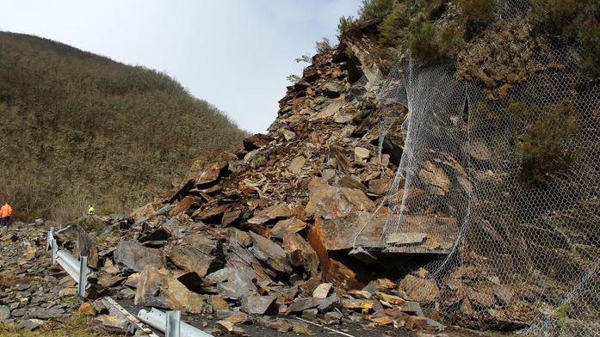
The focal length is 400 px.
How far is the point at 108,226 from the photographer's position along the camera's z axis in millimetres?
12163

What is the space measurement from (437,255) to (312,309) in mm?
3013

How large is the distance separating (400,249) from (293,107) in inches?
406

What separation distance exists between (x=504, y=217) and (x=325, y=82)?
1066cm

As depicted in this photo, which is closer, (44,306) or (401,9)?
(44,306)

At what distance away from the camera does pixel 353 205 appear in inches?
380

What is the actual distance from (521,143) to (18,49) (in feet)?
199

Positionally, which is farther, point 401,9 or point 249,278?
point 401,9

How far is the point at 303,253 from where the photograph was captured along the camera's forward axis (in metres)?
8.57

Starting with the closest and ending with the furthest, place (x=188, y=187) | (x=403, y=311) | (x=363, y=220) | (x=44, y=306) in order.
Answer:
(x=44, y=306) → (x=403, y=311) → (x=363, y=220) → (x=188, y=187)

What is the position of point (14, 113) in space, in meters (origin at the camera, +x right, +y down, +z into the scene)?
(-25.98, -5.05, 34.90)

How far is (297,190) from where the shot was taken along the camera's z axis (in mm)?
11287

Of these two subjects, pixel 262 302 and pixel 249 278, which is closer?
pixel 262 302

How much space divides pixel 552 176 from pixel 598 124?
126 cm

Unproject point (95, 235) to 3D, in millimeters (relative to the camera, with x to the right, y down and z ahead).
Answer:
(-6055, 1974, 11488)

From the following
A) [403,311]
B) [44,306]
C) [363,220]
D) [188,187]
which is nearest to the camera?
[44,306]

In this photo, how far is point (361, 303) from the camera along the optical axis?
23.8ft

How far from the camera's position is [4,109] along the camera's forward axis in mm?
34779

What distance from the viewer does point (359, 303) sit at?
23.7 ft

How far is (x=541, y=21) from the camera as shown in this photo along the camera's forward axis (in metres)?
9.25

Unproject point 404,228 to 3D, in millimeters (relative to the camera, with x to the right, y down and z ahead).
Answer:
(2137, 1242, 8548)

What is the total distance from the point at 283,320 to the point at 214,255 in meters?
2.52

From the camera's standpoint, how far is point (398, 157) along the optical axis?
11.2 m
